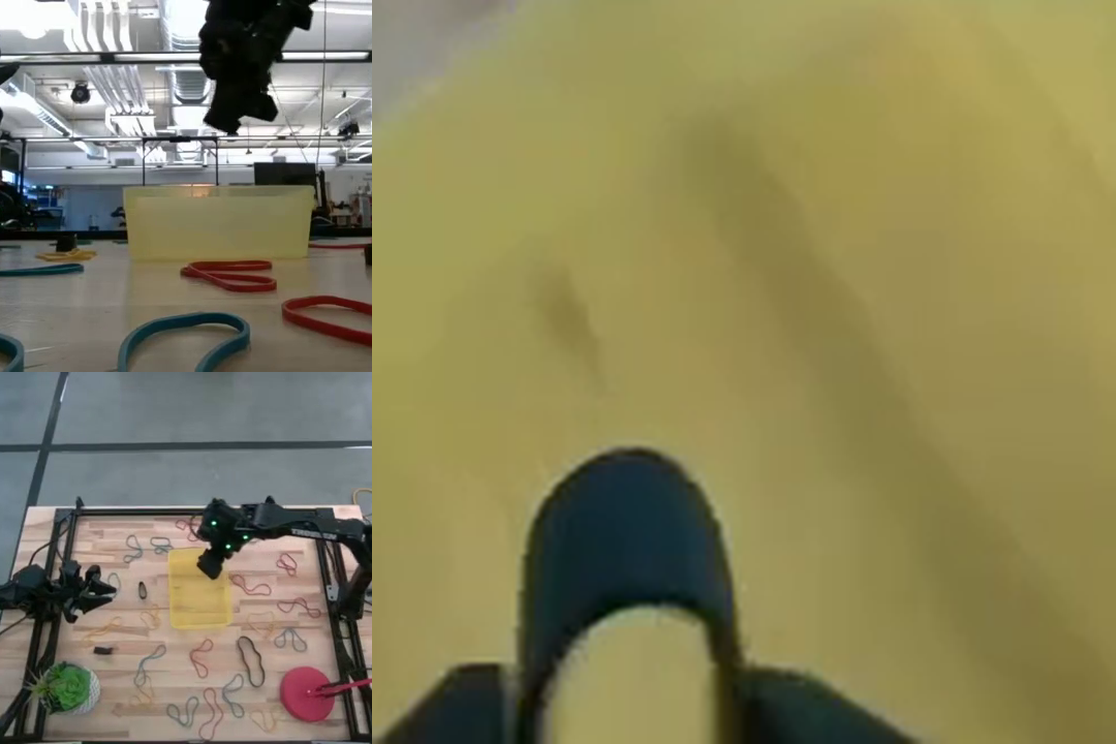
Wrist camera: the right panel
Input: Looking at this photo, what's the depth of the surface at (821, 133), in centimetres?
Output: roughly 28.9 cm
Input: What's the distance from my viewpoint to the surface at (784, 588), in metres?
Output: roughly 0.275 m
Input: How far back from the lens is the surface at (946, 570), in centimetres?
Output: roughly 27.1 cm
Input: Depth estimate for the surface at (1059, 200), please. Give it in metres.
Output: roughly 0.280 m
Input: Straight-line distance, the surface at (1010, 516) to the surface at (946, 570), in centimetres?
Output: roughly 1.5 cm
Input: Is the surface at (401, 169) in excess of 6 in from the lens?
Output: yes
